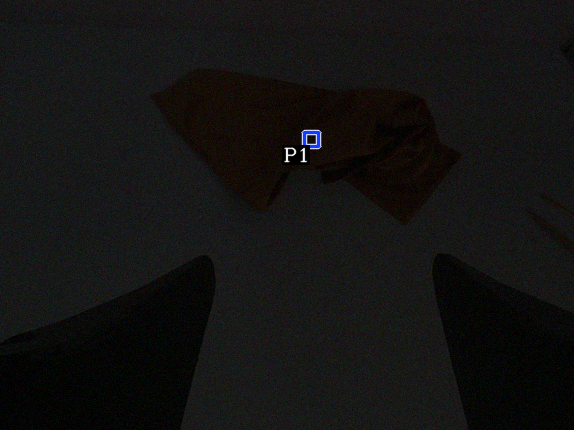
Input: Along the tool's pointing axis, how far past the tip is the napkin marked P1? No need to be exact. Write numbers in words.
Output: thirty-five centimetres
